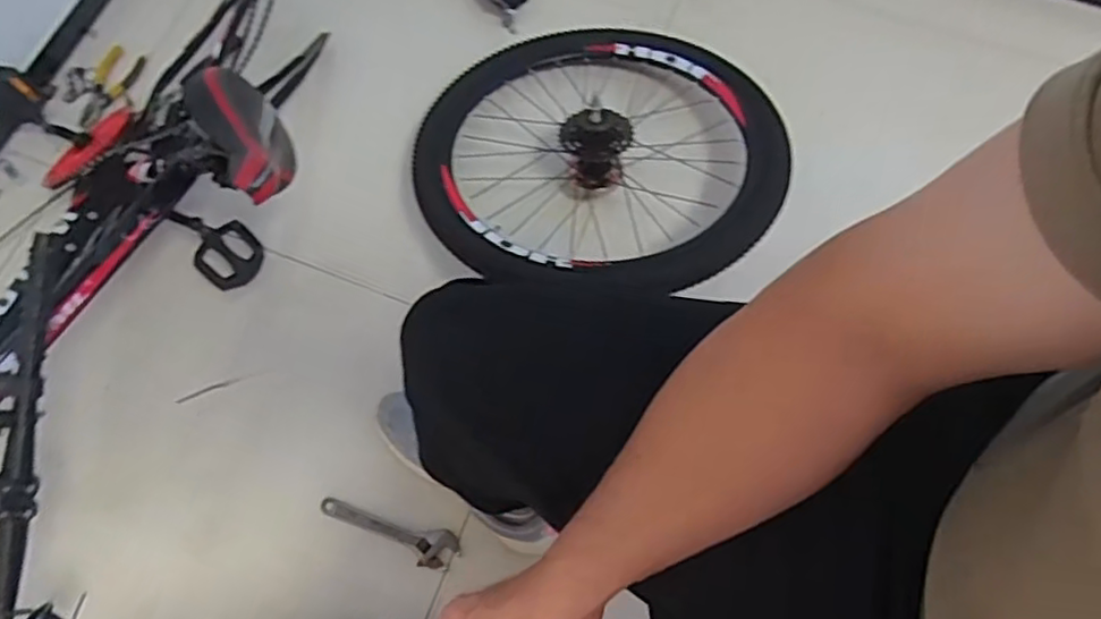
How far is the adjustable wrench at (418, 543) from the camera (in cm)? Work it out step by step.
Opposite edges: (320, 510), (461, 550)
Real span parallel to the image plane ≈ 18.9 cm
Span in the image = √((461 − 320)² + (550 − 510)²) = 147 px
Focal length ≈ 730 px
Distance = focal length × real span / span in the image = 730 × 18.9 / 147 = 93.9 cm
